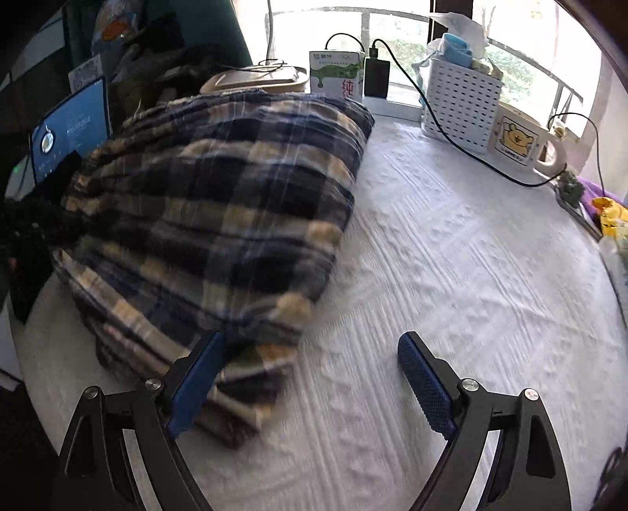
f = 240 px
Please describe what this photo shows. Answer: A two-jawed gripper with blue pads reaches toward a plaid cloth bundle on a table covered in white fabric. Near a bright window at the back are a white perforated basket, a mug with a cartoon picture and some black cables. A lit screen can be seen in the darker area on the left.
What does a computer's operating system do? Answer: It manages the computer's hardware and lets other programs run on it.
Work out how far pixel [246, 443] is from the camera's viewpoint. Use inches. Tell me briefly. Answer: Along the camera's viewing axis, pixel [246, 443] is 3.5 inches out.
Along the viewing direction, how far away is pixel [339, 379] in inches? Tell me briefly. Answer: Looking through the camera, pixel [339, 379] is about 4.2 inches away.
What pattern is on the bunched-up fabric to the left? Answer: A plaid check pattern
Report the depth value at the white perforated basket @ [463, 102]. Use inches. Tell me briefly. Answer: Looking through the camera, the white perforated basket @ [463, 102] is about 7.7 inches away.
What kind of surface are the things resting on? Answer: A table with a textured white cloth
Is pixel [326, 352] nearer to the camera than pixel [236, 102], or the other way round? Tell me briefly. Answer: Of pixel [236, 102] and pixel [326, 352], the lower depth value goes to pixel [326, 352].
